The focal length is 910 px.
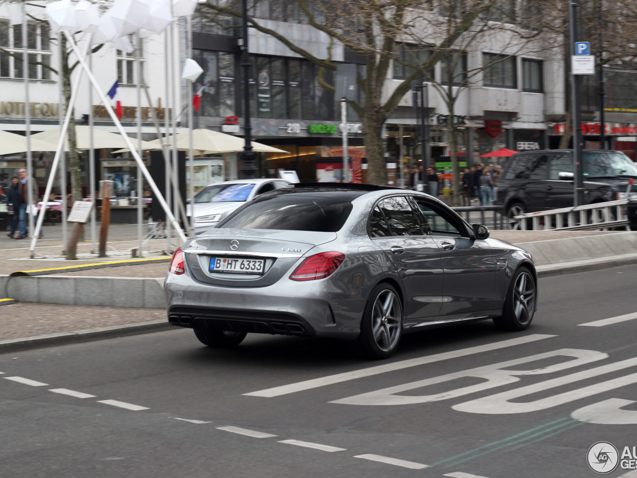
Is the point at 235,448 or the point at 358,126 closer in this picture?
the point at 235,448

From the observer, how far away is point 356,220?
25.1 feet

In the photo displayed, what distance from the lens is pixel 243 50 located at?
67.9ft

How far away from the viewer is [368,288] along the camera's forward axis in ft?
24.2

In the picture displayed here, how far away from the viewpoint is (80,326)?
948 centimetres

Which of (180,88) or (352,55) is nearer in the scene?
(180,88)

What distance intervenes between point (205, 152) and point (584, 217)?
1587 centimetres

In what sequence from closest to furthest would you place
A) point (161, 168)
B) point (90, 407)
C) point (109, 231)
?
point (90, 407) < point (161, 168) < point (109, 231)

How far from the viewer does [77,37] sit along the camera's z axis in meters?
30.8

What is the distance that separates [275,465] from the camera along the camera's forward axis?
4.66 metres

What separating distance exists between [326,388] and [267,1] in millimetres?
35992

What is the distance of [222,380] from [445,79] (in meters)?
44.9

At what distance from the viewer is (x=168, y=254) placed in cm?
1432

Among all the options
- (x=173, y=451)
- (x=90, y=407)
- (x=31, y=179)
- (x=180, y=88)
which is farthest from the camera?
(x=180, y=88)

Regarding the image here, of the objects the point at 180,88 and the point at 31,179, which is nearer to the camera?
the point at 31,179

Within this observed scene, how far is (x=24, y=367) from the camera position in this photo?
25.3 feet

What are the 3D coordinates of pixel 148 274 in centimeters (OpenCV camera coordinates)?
(-217, 45, 1164)

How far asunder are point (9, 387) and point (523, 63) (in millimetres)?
51623

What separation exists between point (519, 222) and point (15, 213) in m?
13.5

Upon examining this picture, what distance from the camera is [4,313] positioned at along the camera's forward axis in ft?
34.5

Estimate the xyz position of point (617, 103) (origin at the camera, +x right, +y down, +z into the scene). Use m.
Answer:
(19.54, -8.87, 59.95)

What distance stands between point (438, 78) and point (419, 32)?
9621mm

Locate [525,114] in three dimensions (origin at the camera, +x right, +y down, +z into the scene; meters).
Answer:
(12.41, -7.50, 54.95)
